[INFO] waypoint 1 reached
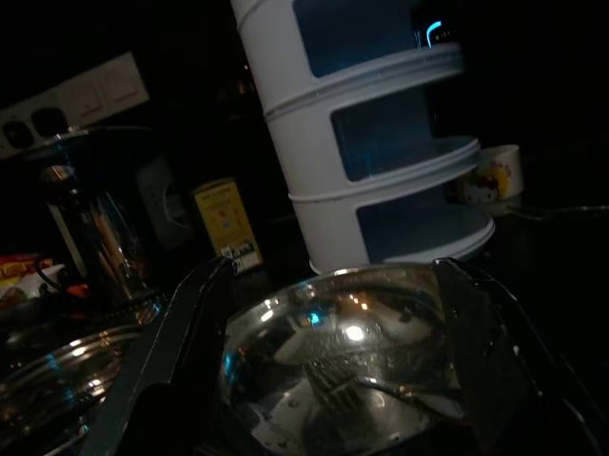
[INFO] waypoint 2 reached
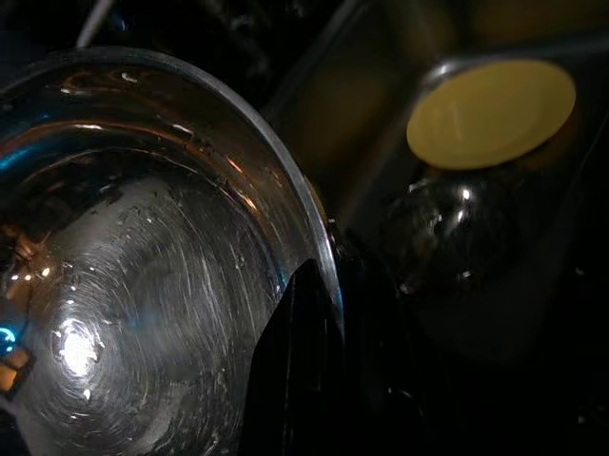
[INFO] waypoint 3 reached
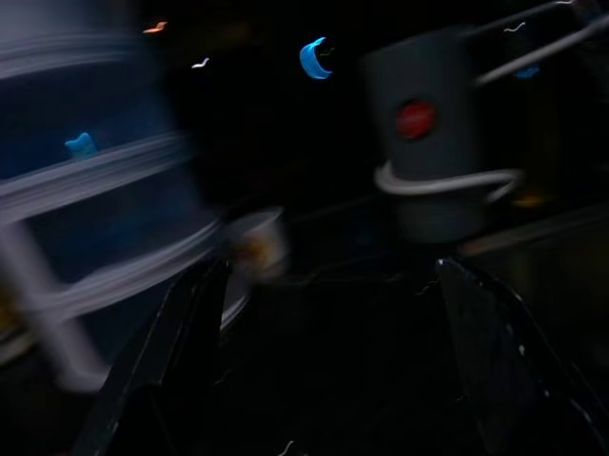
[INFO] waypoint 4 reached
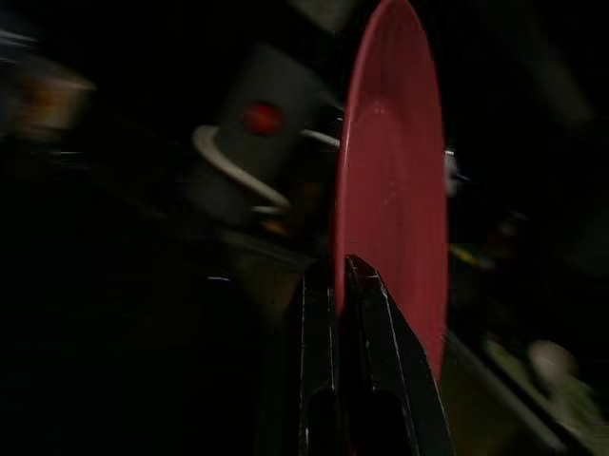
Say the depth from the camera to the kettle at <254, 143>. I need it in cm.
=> 53.7 cm
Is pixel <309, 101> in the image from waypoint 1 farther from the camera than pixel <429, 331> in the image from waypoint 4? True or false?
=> True
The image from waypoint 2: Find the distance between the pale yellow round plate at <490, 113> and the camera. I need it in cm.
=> 51.5 cm
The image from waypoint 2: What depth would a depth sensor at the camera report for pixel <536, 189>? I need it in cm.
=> 40.4 cm
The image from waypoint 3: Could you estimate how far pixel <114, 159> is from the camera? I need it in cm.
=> 35.0 cm
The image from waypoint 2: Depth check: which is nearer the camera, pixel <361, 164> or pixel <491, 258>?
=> Pixel <491, 258>
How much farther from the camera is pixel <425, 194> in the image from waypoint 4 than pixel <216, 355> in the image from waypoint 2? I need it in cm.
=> 10.9 cm
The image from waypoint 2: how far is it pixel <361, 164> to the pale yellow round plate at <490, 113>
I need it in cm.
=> 18.0 cm
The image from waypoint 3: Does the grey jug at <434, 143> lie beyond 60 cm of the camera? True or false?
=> False
